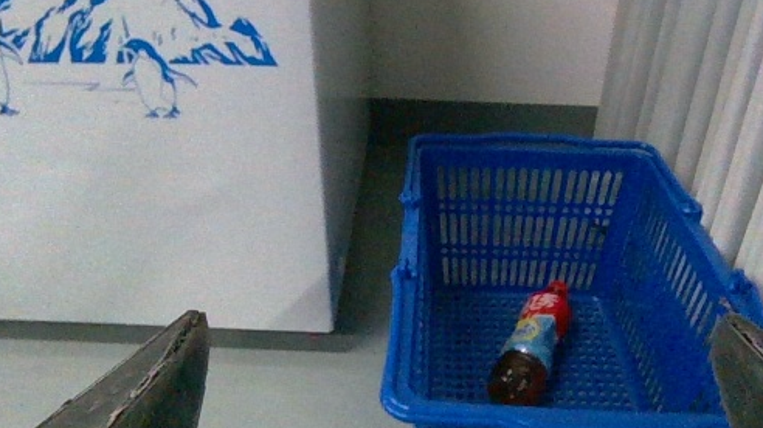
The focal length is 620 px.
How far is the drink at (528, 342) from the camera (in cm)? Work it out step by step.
Real size ≈ 5.6 cm
Edges: (510, 335), (553, 353)
Size in pixels = √((553 - 510)² + (353 - 335)²) = 47 px
Distance = focal length × real size / size in pixels = 620 × 5.6 / 47 = 73.9 cm
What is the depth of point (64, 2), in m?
0.568
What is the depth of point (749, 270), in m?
0.579
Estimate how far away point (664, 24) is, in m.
0.800
